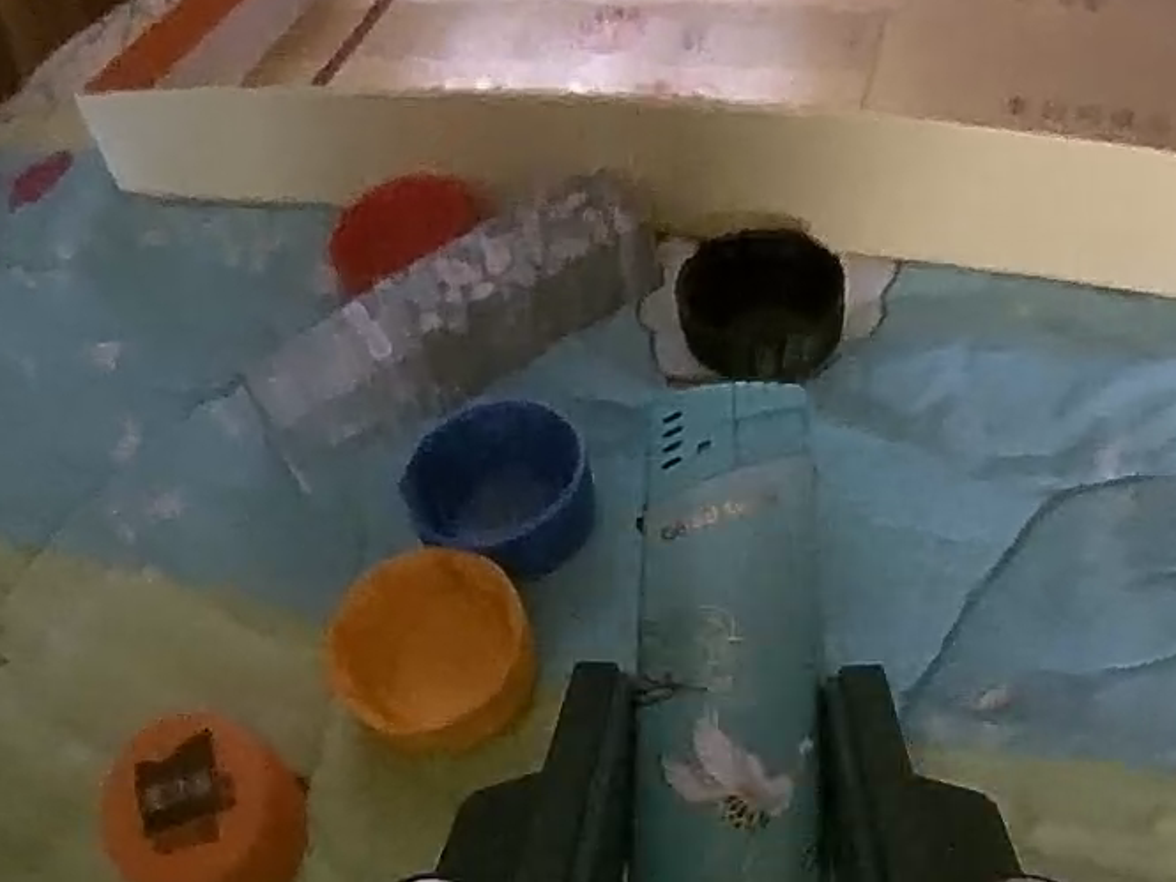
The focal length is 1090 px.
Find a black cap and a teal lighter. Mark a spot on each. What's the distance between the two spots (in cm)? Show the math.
Black cap: at (759, 301), depth: about 19.5 cm
Teal lighter: at (727, 672), depth: about 12.1 cm
Difference across the image: about 4.9 cm
Depth difference = 19.5 - 12.1 = 7.4 cm
Distance = sqrt(difference across the image^2 + depth difference^2) = sqrt(4.9^2 + 7.4^2) = 8.9 cm
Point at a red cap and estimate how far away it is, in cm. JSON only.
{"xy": [400, 230], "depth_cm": 21.6}
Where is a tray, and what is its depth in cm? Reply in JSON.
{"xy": [759, 186], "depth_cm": 20.7}
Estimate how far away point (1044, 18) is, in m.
0.267
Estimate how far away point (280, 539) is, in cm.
17.8
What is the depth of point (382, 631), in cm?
15.5
